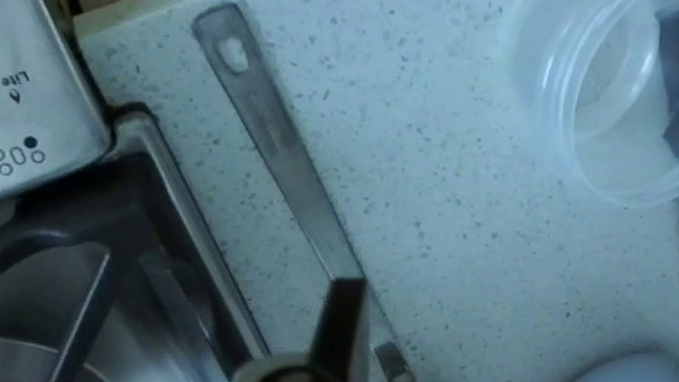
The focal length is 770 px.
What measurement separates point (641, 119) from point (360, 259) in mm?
179

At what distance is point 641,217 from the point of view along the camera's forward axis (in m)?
0.457

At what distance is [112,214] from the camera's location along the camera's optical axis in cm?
29.6

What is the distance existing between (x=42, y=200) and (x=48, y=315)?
0.084 m

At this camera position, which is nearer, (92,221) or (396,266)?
(92,221)

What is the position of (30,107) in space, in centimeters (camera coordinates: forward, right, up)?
(28.8, -10.8, 2.9)

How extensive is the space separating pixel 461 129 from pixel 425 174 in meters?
0.029

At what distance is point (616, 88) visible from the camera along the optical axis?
0.406 meters

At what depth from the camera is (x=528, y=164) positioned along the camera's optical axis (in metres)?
0.409

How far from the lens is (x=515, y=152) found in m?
0.402

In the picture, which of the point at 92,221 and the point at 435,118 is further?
the point at 435,118

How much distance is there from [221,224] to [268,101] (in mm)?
62

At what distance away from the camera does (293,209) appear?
368 mm

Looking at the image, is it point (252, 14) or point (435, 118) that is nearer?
point (252, 14)

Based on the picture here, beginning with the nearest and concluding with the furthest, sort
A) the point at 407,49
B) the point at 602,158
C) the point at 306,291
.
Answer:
the point at 407,49 < the point at 306,291 < the point at 602,158

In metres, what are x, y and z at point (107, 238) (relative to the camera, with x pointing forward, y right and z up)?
(0.298, -0.085, -0.018)

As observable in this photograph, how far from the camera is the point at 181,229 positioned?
32.5 centimetres

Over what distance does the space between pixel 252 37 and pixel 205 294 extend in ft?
0.361

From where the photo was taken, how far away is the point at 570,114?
32.5cm

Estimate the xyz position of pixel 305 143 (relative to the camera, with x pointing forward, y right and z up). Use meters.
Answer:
(0.358, -0.015, 0.022)

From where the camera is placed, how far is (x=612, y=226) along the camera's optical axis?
17.74 inches

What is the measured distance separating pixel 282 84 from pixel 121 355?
152 mm

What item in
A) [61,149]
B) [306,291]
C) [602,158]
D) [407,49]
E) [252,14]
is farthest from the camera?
[602,158]
